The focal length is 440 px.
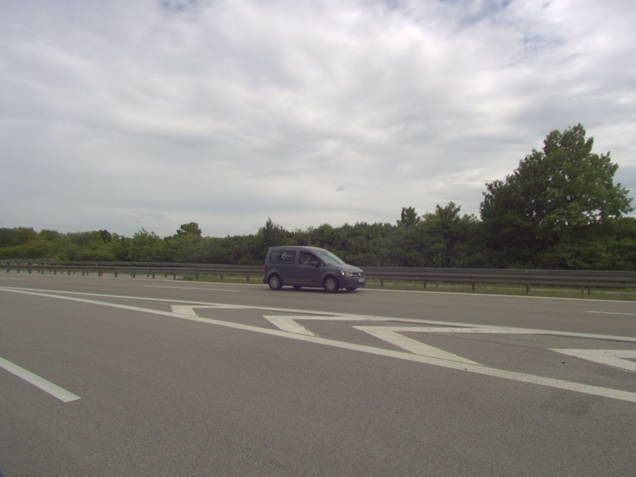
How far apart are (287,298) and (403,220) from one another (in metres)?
31.1

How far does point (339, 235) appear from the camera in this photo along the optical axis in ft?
149

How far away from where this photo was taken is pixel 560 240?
112 ft

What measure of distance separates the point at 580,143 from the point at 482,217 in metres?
9.29

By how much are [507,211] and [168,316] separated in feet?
103

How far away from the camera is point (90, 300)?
46.6ft

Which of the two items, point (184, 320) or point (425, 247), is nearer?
point (184, 320)

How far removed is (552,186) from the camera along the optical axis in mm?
34716

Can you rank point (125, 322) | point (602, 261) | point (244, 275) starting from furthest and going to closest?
point (602, 261), point (244, 275), point (125, 322)

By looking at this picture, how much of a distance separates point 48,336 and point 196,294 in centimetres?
854

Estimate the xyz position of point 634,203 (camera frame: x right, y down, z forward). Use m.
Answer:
(24.14, -2.61, 32.91)

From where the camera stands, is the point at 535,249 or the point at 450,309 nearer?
the point at 450,309

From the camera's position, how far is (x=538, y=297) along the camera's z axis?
15.1 m

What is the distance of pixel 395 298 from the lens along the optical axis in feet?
47.2

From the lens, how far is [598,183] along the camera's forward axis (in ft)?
105

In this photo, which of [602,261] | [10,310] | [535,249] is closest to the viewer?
[10,310]

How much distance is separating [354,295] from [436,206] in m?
27.5

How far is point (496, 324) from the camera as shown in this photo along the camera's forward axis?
869 cm

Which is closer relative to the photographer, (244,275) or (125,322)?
(125,322)

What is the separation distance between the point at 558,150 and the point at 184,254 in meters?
42.0

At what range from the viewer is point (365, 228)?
45716mm

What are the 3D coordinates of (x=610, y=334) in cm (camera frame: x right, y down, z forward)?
(504, 161, 740)

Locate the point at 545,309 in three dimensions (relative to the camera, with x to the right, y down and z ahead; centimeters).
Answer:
(591, 180, 1118)
